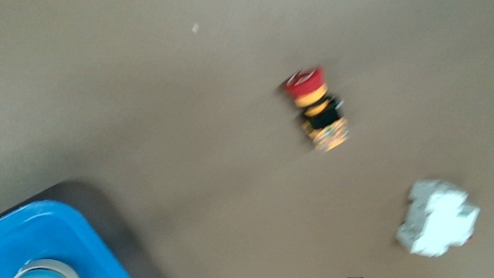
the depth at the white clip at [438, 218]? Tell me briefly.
Seen from the camera, the white clip at [438, 218] lies at a depth of 0.408 metres.

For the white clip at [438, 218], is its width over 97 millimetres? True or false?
false

